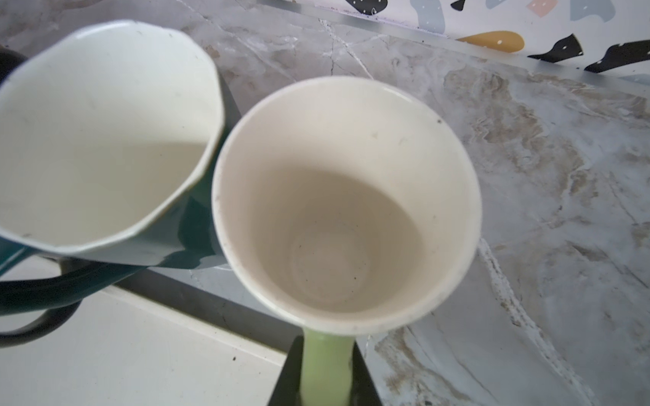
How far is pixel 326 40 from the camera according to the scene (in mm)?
246

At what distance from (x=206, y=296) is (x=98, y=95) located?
4.84 inches

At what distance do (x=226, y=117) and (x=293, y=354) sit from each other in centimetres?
7.4

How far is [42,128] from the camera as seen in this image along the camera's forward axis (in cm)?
9.8

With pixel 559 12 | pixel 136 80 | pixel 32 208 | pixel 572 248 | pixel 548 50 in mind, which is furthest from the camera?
pixel 548 50

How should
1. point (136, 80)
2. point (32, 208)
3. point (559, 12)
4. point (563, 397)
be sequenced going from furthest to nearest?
point (559, 12) → point (563, 397) → point (136, 80) → point (32, 208)

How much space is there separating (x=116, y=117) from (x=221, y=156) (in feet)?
0.254

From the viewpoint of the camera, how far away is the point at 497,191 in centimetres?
19.5

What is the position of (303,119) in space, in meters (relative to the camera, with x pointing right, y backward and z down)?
(-0.008, -0.098, -0.030)

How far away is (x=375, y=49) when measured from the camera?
24.1cm

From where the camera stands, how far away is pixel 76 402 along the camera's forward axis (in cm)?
15.5

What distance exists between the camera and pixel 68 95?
102 millimetres

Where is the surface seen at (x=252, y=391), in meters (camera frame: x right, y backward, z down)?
(-0.044, -0.155, 0.106)

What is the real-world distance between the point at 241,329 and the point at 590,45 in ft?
1.215

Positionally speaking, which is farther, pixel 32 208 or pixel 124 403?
pixel 124 403

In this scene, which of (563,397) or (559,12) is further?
(559,12)

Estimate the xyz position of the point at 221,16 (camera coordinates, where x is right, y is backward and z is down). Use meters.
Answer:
(-0.104, -0.259, -0.177)

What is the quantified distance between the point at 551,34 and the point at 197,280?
362 mm

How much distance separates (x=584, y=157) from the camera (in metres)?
0.202

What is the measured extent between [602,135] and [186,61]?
299mm

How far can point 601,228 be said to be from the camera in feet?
0.606

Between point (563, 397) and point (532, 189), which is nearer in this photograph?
point (563, 397)

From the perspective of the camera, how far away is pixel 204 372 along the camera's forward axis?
0.159 meters
